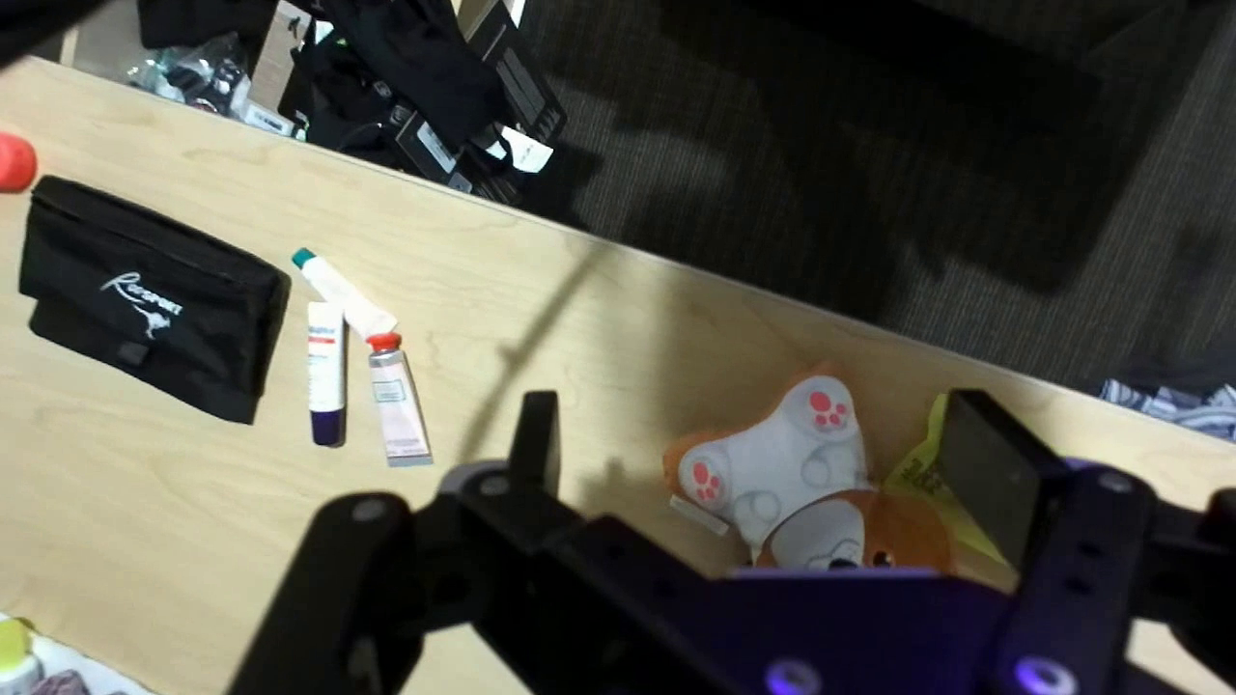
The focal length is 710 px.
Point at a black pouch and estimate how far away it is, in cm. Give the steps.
Pixel: (150, 298)
Endpoints: (23, 241), (273, 353)
Size in the image = sqrt((273 - 23)**2 + (353 - 241)**2) = 274 px
Actual size ~ 16.7 cm
Depth = focal length * actual size / size in the image = 710 * 16.7 / 274 = 43.3 cm
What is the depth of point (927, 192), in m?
1.048
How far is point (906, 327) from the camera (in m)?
1.085
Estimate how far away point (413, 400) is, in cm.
41.1
